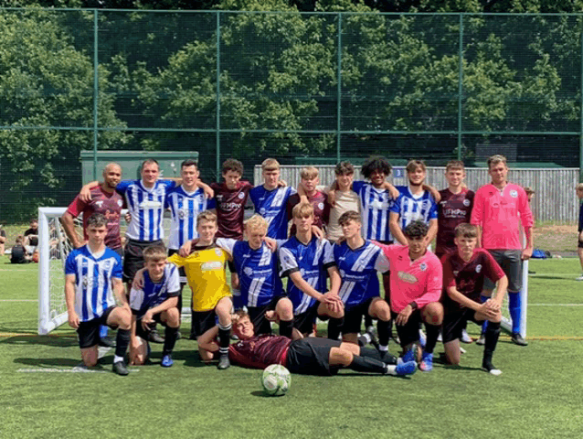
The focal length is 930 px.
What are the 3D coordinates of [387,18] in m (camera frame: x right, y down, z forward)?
(2.33, -4.84, 22.33)

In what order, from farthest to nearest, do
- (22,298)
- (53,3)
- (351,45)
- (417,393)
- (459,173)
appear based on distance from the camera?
(53,3) > (351,45) > (22,298) > (459,173) > (417,393)

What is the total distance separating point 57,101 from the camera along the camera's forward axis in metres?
20.8

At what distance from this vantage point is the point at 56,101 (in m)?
20.9

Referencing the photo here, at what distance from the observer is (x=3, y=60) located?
2145 cm

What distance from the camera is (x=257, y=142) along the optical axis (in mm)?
21328

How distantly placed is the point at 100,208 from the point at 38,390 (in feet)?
7.96

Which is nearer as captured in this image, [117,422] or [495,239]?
[117,422]

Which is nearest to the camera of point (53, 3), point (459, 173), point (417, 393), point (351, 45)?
point (417, 393)

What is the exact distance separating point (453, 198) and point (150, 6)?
2343 centimetres

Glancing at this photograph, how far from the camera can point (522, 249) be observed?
9.30 meters

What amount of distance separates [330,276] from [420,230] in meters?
0.93

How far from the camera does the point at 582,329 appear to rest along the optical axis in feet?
32.4

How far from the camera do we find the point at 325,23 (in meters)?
21.9

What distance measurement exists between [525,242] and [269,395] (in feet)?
12.0

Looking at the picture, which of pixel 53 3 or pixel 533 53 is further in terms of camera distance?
pixel 53 3

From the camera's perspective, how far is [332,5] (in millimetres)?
28938

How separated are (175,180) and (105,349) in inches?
73.8

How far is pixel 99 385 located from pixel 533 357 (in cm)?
386

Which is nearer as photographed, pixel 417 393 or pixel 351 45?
pixel 417 393

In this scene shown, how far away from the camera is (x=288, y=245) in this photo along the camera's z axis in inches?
320

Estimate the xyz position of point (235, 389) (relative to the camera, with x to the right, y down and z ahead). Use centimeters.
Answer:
(-42, 127, 694)

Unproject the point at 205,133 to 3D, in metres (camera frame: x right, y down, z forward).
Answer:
(-1.98, -1.98, 21.22)
